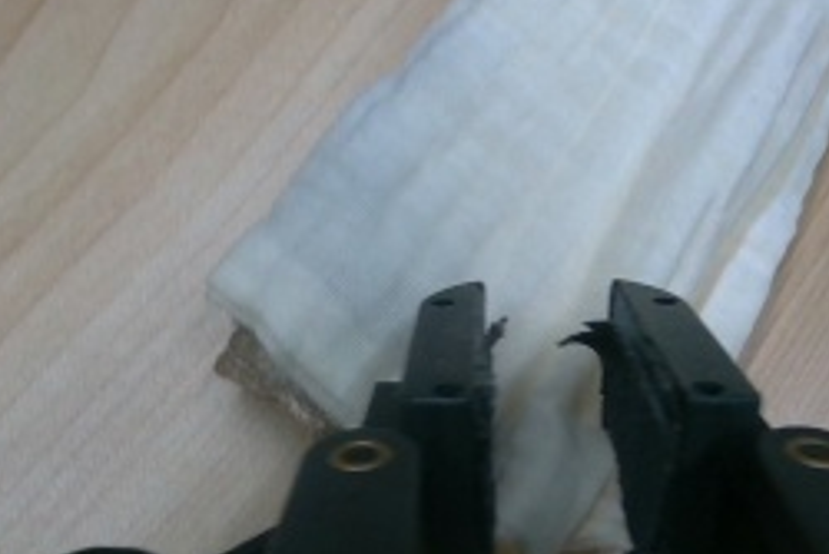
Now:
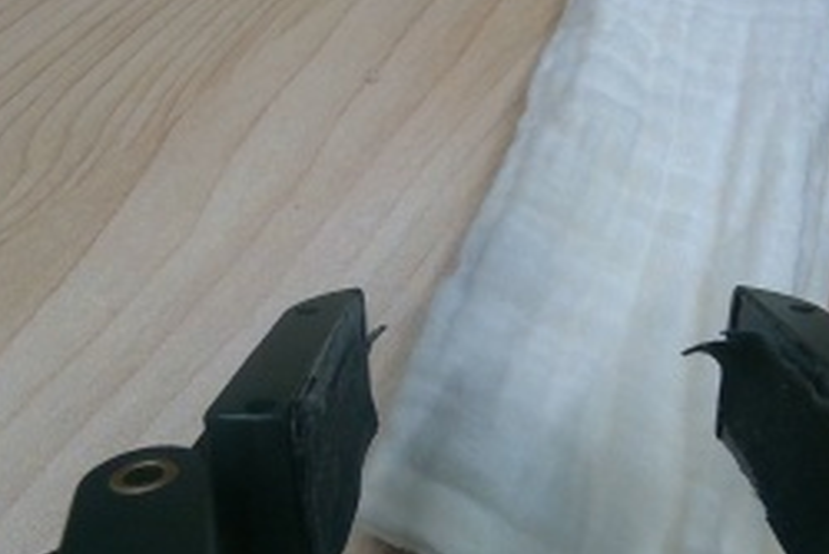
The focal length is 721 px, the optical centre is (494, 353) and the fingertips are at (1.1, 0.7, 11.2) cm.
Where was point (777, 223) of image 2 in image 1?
[753, 88]
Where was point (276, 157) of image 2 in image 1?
[183, 5]
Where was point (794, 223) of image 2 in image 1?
[772, 92]
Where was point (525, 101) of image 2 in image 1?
out of view
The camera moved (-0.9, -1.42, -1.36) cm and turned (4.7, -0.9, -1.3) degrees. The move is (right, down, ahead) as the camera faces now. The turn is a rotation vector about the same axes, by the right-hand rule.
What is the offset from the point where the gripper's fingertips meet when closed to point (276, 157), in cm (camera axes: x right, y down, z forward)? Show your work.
Same point in image 1: (183, 5)
Lens distortion: small
With the camera's turn undone = (183, 5) rotated by (-4.7, 0.9, 1.3) degrees = (214, 71)
Disparity in y = 71 − 157 = -86 px
Pixels from centre = 71 − 353 = -282 px
Depth = (focal length × move down − pixels from centre × move ahead) / disparity = (721 × (-1.42) − (-282) × (-1.36)) / (-86) = (-1023.82 − 383.52) / (-86) = -1407.34 / (-86) = 16.4 cm
Right of the camera = (x − centre x) × depth / focal length = (276 − 494) × 16.4 / 721 = -5.0 cm
Down from the camera = (y − centre y) × depth / focal length = (157 − 353) × 16.4 / 721 = -4.5 cm
Offset = (right, down, depth) − fingertips = (-5.0, -4.5, 16.4) − (1.1, 0.7, 11.2) = (-6.1, -5.2, 5.2) cm
Would closing now pinch that exact spot? no
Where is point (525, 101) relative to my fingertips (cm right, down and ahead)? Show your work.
Same point in image 1: out of view, so can't triangulate
Depth by eye ≈ 17.3 cm
Right of the camera = (x − centre x) × depth / focal length = (525 − 494) × 17.3 / 721 = 0.7 cm
Down from the camera = (y − centre y) × depth / focal length = (101 − 353) × 17.3 / 721 = -6.0 cm
Offset = (right, down, depth) − fingertips = (0.7, -6.0, 17.3) − (1.1, 0.7, 11.2) = (-0.4, -6.7, 6.1) cm
Would closing now pinch that exact spot? no
